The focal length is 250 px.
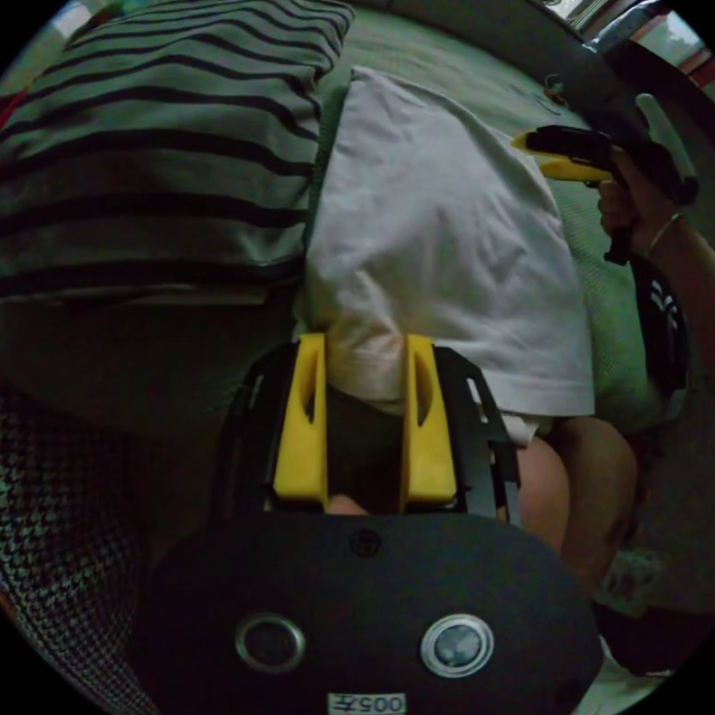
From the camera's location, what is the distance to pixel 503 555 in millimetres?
42

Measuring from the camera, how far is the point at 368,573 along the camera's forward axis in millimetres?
42

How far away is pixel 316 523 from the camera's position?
2.01 inches

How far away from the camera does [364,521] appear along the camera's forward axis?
5.1 cm

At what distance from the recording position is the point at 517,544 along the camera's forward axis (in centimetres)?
4.4
